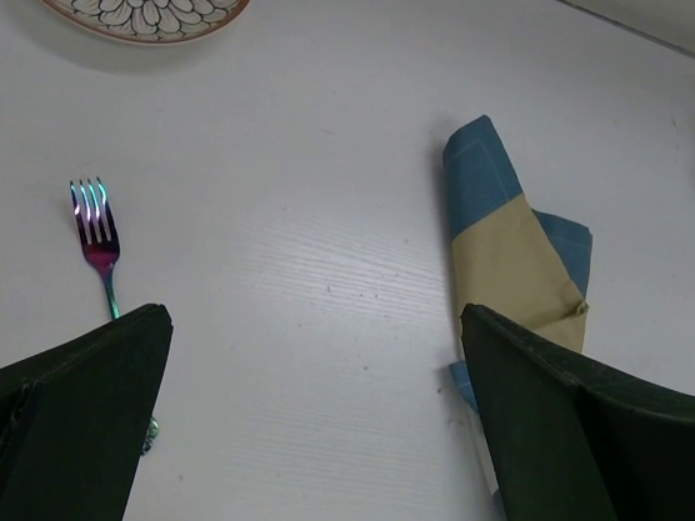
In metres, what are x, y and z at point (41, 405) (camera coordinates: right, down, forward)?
(-0.054, 0.025, 0.083)

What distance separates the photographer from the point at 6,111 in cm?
36.4

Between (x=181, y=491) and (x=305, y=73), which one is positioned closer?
(x=181, y=491)

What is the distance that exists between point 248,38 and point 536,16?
0.36 meters

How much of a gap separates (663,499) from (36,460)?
0.313ft

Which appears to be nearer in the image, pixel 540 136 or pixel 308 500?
pixel 308 500

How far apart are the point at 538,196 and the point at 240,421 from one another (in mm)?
362

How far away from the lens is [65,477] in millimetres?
90

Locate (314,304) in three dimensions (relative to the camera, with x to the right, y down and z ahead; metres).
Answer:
(-0.028, 0.036, 0.405)

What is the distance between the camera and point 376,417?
399 millimetres

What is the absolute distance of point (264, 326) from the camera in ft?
1.27

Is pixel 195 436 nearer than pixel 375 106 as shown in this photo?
Yes

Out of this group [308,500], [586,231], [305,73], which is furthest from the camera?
[586,231]

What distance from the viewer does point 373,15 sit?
0.50 metres

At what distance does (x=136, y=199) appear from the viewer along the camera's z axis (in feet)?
1.25

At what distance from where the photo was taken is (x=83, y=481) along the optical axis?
97 mm

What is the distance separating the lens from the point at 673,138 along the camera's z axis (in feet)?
2.00

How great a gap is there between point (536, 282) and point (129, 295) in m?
0.36

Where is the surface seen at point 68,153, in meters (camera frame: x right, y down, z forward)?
(-0.217, -0.084, 0.372)

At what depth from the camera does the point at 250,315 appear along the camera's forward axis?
1.267 feet

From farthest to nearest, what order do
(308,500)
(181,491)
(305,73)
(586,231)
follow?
(586,231), (305,73), (308,500), (181,491)

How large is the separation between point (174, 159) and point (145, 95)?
0.202 feet

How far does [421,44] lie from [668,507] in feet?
1.71
